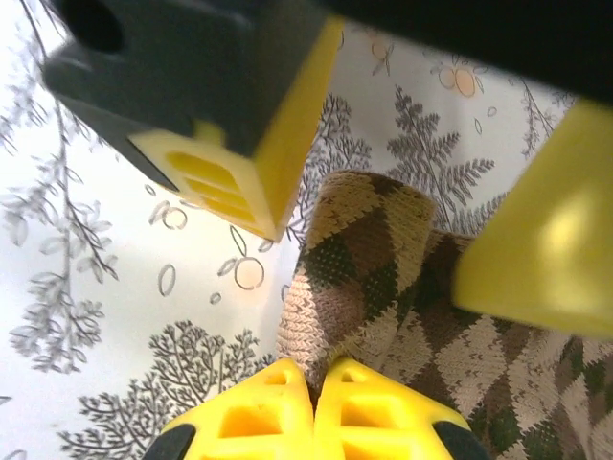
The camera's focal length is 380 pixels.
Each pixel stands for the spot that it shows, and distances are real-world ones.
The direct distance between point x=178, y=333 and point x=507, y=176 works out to 145 millimetres.
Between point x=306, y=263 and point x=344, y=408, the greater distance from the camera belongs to point x=306, y=263.
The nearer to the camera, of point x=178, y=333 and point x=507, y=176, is point x=178, y=333.
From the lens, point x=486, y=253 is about 100 millimetres away.
